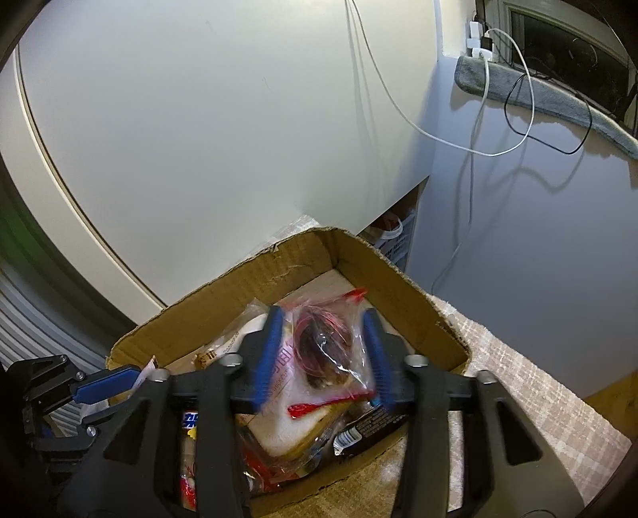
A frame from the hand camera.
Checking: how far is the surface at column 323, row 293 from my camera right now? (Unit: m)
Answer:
Roughly 0.239 m.
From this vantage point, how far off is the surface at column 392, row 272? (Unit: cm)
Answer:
Roughly 17.8 cm.
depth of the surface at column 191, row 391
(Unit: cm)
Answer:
Roughly 6.3 cm.
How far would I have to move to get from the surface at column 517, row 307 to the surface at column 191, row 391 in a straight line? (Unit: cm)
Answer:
Roughly 79.9 cm.
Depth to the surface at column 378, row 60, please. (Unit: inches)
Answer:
Roughly 10.8 in.
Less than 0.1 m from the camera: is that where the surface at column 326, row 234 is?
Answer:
No.
